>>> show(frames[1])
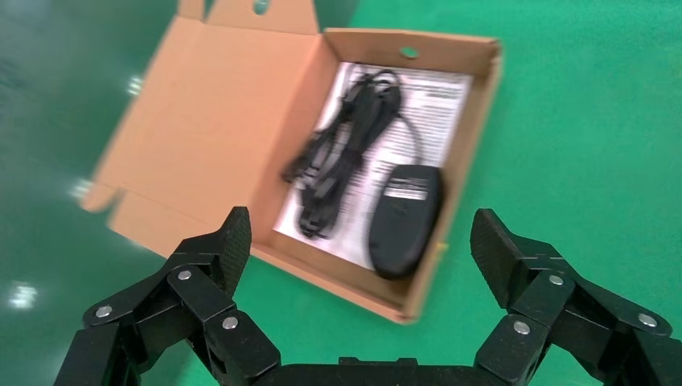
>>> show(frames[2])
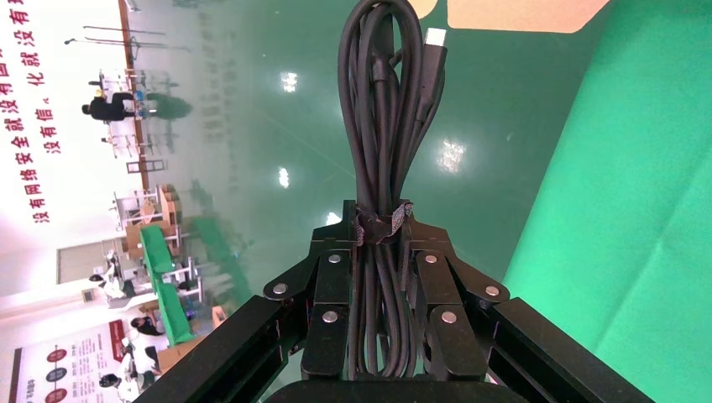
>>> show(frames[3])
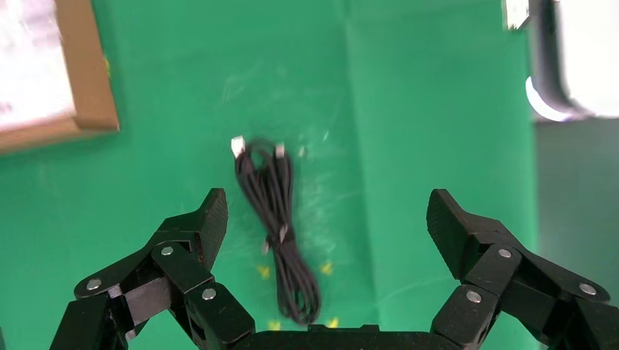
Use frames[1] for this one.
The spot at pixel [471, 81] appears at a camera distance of 32 cm.
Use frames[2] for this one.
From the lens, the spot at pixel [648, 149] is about 33 cm away.
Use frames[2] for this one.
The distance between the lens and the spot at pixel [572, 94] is 38 cm.
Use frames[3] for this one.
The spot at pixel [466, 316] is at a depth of 8 cm.
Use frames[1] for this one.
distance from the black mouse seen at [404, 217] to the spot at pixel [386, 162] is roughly 6 cm
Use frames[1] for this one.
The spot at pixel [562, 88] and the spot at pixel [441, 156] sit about 11 cm from each other.
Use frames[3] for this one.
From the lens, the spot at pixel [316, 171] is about 31 cm away.
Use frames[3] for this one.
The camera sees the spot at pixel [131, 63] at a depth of 32 cm.
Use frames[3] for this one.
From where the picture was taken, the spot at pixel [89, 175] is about 33 cm away.
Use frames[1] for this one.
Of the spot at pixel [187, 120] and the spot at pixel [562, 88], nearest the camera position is the spot at pixel [562, 88].
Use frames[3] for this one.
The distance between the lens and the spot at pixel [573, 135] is 33 cm.
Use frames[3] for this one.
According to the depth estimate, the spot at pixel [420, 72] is 30 cm from the camera.
